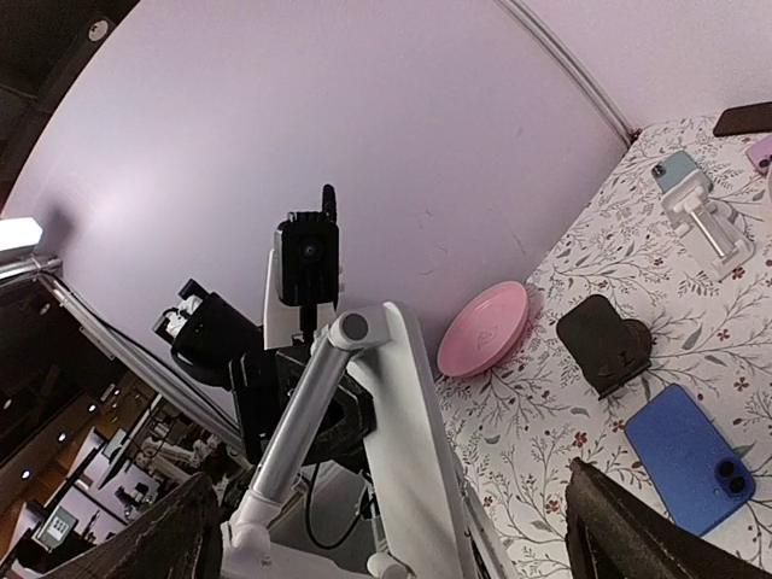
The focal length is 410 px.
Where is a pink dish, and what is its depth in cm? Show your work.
Position in the image: (484, 332)
Endpoints: (443, 373), (525, 291)
Size in the image = √((525 − 443)² + (373 − 291)²) = 116 px
Actual size ≈ 19.3 cm
Distance from the camera = focal length × actual size / size in the image = 410 × 19.3 / 116 = 68.2 cm
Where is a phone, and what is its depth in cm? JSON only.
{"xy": [701, 479], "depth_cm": 23.4}
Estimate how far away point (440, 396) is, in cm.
67.4
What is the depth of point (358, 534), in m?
0.551
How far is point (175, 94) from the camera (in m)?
0.625
